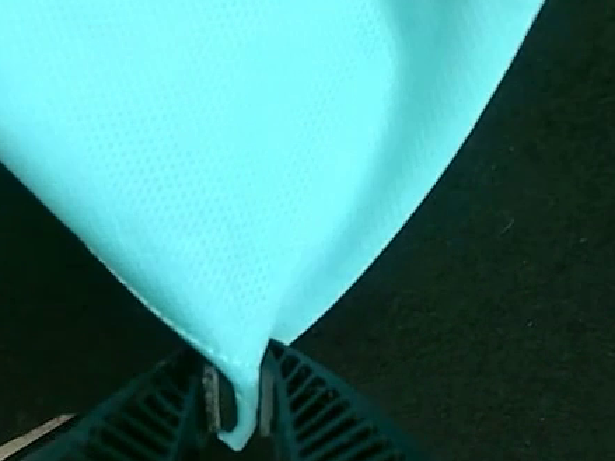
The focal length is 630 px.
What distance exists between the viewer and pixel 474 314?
184 mm

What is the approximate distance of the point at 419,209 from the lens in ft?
0.556

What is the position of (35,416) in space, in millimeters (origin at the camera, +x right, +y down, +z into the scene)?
(-89, 61, 201)

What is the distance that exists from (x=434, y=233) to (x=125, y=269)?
82 millimetres

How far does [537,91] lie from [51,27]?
0.364 feet

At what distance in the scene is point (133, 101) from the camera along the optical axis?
0.438 feet

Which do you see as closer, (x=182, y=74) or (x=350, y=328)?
(x=182, y=74)

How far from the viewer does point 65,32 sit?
0.428 ft

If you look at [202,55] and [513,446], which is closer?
[202,55]

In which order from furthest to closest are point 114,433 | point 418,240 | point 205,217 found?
point 418,240
point 205,217
point 114,433

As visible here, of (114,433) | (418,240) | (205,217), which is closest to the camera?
(114,433)

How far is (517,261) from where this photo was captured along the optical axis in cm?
17.7

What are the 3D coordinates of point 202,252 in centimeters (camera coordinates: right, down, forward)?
(-2.3, 0.5, 13.5)

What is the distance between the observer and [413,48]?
144mm

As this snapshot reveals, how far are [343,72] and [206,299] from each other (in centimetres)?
5.9

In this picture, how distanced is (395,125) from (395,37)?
0.019m

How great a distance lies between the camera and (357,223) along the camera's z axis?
151mm

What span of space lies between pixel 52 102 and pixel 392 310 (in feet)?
0.347

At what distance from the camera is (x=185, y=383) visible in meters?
0.116

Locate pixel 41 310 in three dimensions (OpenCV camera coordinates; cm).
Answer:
(-7.9, 2.4, 18.3)

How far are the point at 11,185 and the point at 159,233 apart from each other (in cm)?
6.0

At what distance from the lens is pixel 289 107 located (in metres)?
0.143
